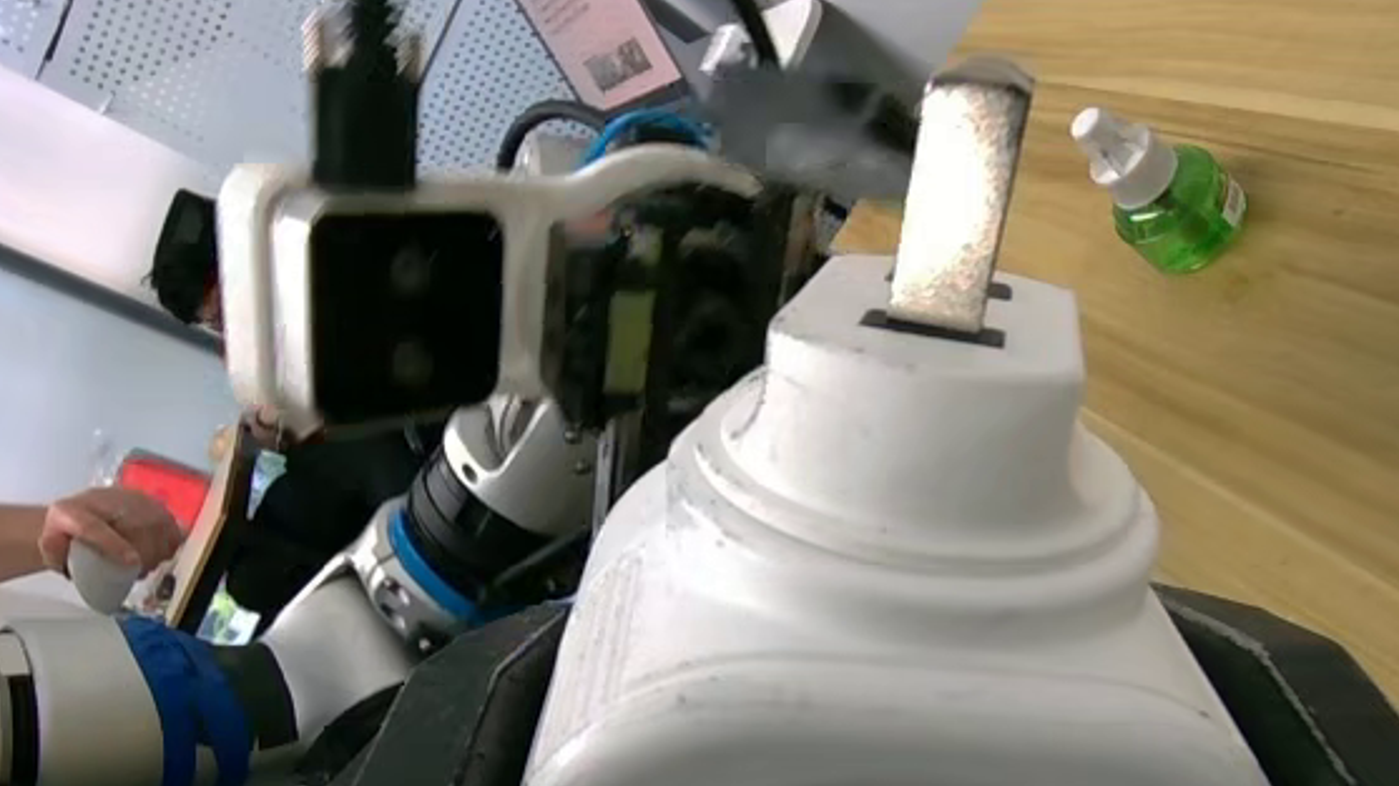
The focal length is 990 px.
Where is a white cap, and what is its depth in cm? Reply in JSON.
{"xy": [1131, 161], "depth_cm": 37.1}
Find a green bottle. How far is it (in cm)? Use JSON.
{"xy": [1176, 199], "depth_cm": 38.1}
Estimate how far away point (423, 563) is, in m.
0.308
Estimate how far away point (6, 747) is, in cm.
26.0
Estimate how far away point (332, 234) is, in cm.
16.4
